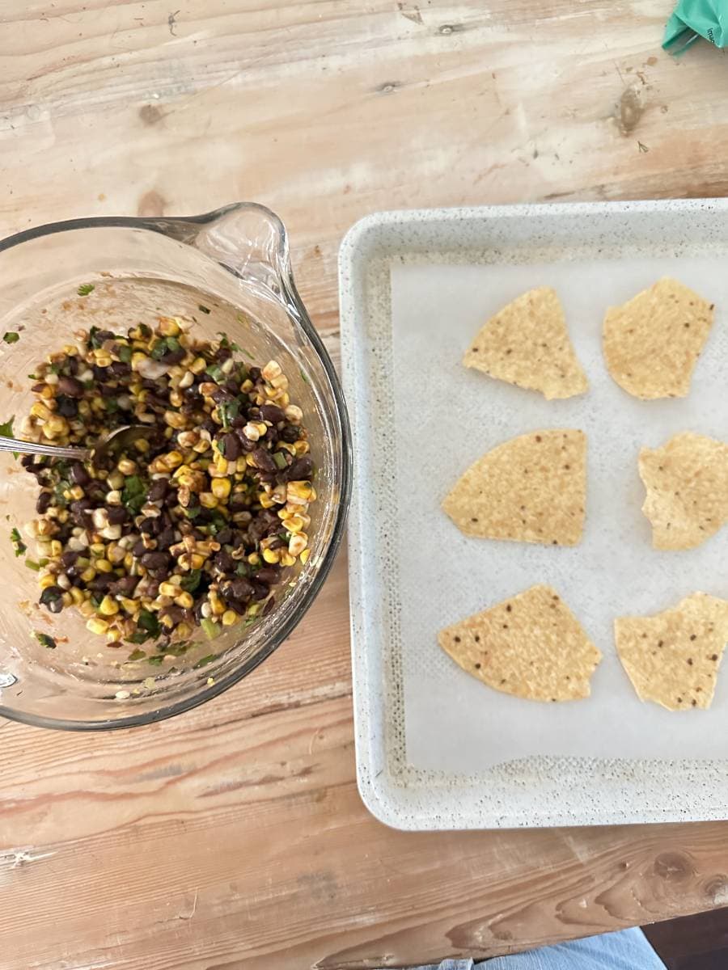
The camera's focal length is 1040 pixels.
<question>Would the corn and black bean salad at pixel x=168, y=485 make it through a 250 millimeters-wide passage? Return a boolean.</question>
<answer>True</answer>
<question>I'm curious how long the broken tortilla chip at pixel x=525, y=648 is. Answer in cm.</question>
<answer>Roughly 6.9 centimeters.</answer>
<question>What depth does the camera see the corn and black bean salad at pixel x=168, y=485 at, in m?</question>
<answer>Its depth is about 0.396 meters.</answer>
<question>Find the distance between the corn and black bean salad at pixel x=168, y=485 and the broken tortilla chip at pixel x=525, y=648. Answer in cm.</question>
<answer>It's about 16.8 centimeters.</answer>
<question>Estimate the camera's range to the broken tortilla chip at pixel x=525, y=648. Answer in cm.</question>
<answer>Its depth is about 44.7 centimeters.</answer>
